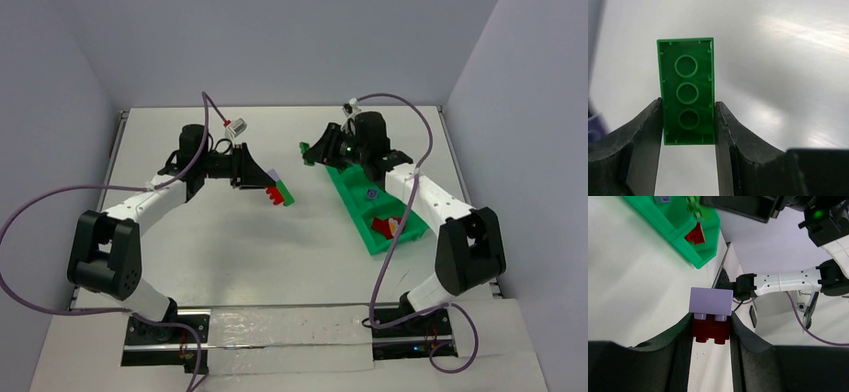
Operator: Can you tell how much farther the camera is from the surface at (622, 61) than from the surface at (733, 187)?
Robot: The surface at (622, 61) is farther by 47.3 cm.
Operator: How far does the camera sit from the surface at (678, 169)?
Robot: The camera is 43.1 cm from the surface at (678, 169).
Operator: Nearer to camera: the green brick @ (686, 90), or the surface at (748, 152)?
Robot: The nearer one is the surface at (748, 152).
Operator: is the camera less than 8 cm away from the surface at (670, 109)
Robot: No.
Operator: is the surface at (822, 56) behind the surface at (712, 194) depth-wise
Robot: No.
